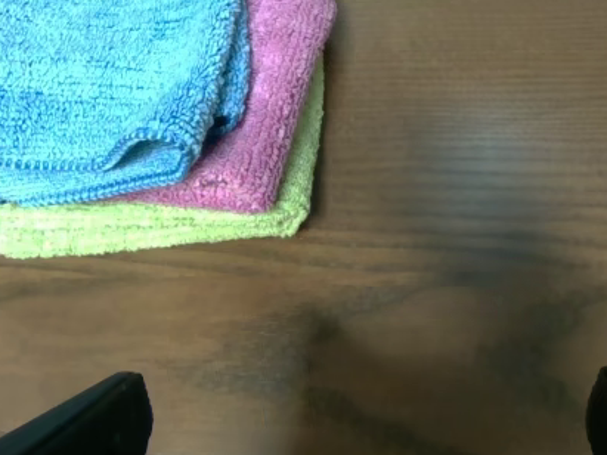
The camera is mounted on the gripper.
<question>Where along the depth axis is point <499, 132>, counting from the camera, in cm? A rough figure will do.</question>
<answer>About 21 centimeters</answer>
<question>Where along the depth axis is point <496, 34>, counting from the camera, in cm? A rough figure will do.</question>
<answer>About 23 centimeters</answer>
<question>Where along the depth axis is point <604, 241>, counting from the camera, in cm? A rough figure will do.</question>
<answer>About 18 centimeters</answer>
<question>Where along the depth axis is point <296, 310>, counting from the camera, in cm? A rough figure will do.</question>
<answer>About 19 centimeters</answer>
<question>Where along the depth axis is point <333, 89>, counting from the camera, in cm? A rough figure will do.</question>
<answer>About 24 centimeters</answer>
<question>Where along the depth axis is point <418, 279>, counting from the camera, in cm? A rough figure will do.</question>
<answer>About 19 centimeters</answer>
